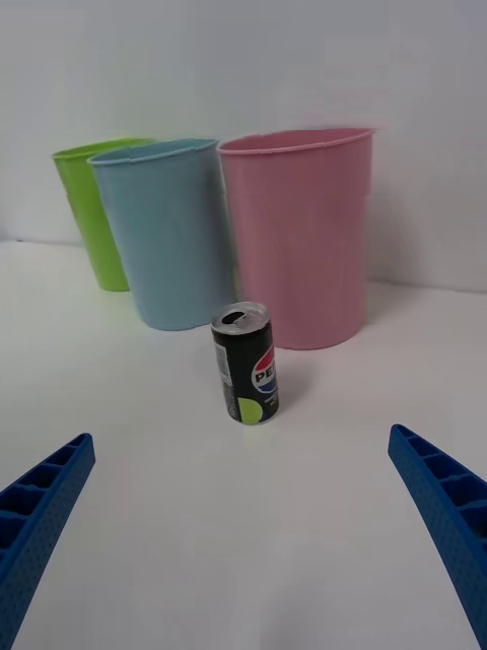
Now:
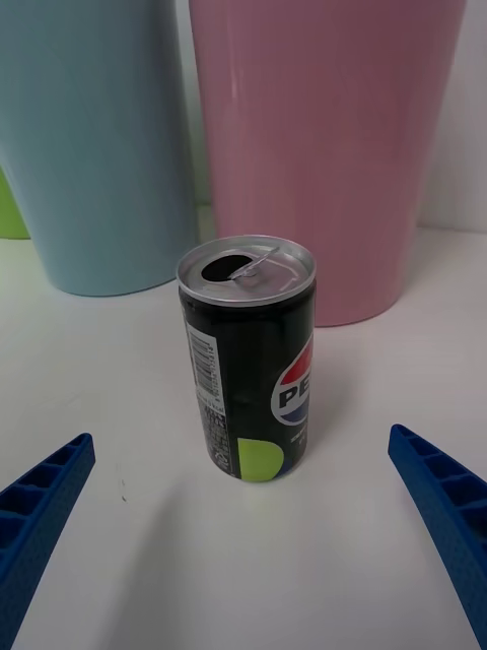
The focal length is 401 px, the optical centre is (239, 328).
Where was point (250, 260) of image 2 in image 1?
[243, 314]
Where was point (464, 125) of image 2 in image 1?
[410, 217]
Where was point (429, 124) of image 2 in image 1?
[354, 236]
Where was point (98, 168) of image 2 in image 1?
[174, 255]
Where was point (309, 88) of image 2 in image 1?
[282, 226]
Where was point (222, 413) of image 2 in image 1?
[231, 385]
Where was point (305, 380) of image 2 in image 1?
[269, 369]
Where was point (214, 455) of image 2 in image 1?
[229, 410]
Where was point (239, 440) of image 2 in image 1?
[239, 398]
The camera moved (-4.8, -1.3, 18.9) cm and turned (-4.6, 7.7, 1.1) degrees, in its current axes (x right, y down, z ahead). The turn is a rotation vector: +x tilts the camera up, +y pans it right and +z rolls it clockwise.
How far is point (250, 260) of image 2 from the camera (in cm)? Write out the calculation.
Match in image 1: (243, 314)
Lens distortion: small
Corrected for the turn = (243, 314) rotated by (4.6, -7.7, -1.1) degrees = (188, 282)
Disparity in x = 188 - 250 = -62 px
Pixels from centre = 188 - 239 = -51 px
Depth = (focal length * move right - pixels from centre * move ahead) / disparity = (401 * (-4.8) - (-51) * 18.9) / (-62) = (-1924.8 - (-963.9)) / (-62) = -960.9 / (-62) = 15.5 cm
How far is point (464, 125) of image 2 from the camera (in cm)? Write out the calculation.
Match in image 1: (410, 217)
Lens distortion: small
Corrected for the turn = (410, 217) rotated by (4.6, -7.7, -1.1) degrees = (350, 185)
Disparity in x = 350 - 464 = -114 px
Pixels from centre = 350 - 239 = 111 px
Depth = (focal length * move right - pixels from centre * move ahead) / disparity = (401 * (-4.8) - 111 * 18.9) / (-114) = (-1924.8 - 2097.9) / (-114) = -4022.7 / (-114) = 35.3 cm
